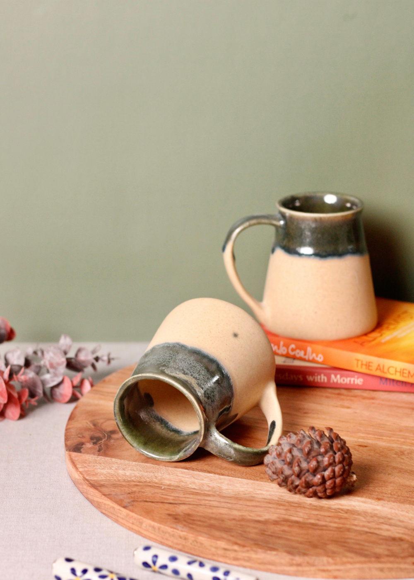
<question>Depth order question: does the green glazed mug rim near <319, 214> come after the mug rim near <179, 387> going away from the camera?</question>
<answer>yes</answer>
<question>Find the depth of the pine cone near <311, 462>.</question>
<answer>50.2 cm</answer>
<question>Between the mug handle near <232, 258> and the pine cone near <311, 462>, what's the distance?</question>
<answer>20.4 cm</answer>
<question>Distance of the tipped-over ceramic mug near <199, 385> from the lens?</question>
<answer>52.5 cm</answer>
<question>The point at <73, 270> farther than the point at <175, 414> by?</question>
<answer>15.9 cm</answer>
